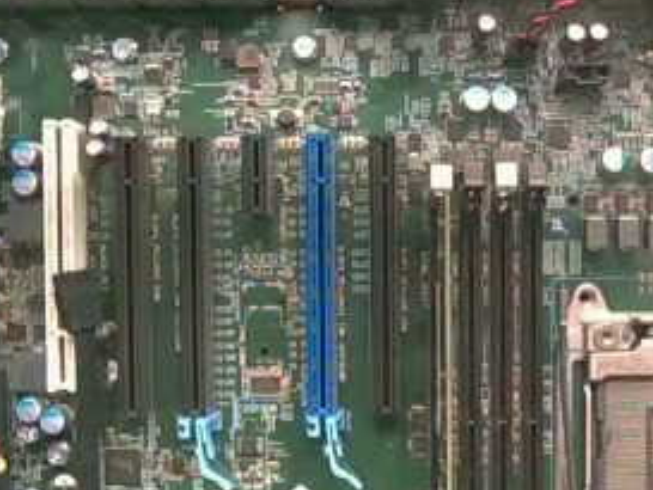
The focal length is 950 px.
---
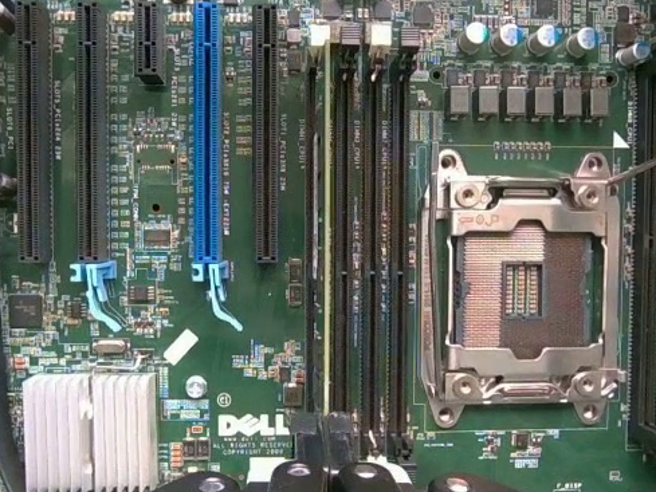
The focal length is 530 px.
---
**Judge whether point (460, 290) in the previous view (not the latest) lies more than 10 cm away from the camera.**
yes

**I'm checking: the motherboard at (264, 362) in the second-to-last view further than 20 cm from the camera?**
yes

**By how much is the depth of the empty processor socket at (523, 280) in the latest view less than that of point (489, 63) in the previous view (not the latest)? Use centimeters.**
11.1 cm

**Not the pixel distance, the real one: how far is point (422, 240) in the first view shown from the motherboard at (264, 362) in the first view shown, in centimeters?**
6.6 cm

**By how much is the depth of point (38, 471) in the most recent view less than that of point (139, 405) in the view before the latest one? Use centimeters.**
13.4 cm

